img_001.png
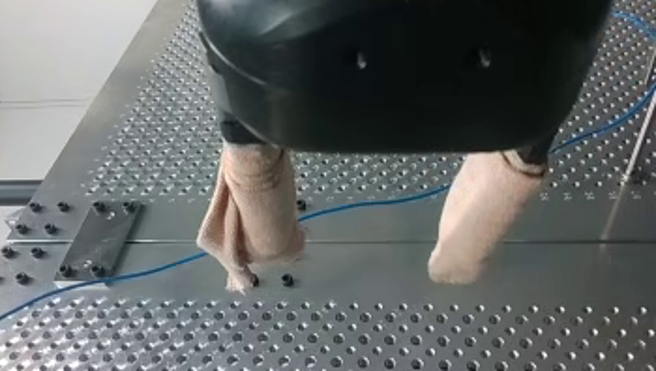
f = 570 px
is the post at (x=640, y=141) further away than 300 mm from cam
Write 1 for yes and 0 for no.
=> 1
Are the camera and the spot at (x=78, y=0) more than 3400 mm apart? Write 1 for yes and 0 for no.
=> 0
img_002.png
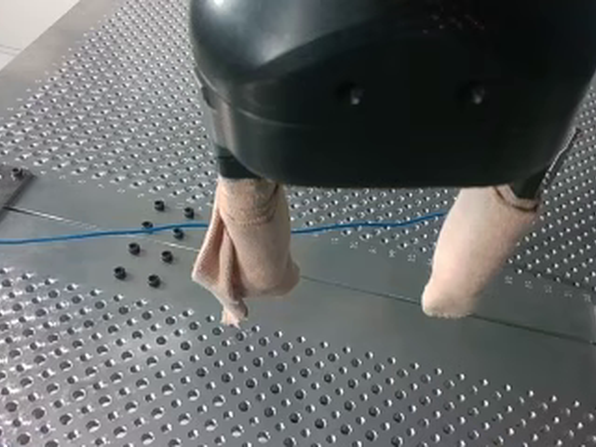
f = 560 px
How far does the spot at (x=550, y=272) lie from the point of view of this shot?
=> Around 567 mm.
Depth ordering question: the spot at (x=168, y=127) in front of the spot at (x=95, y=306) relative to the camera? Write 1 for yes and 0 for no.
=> 0
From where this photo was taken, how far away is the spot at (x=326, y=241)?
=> Around 566 mm.
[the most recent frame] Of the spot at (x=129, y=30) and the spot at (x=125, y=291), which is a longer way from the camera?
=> The spot at (x=129, y=30).
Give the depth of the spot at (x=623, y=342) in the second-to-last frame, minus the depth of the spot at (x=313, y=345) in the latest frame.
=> -69 mm.
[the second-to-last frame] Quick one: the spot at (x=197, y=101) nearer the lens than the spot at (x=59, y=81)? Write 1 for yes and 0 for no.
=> 1
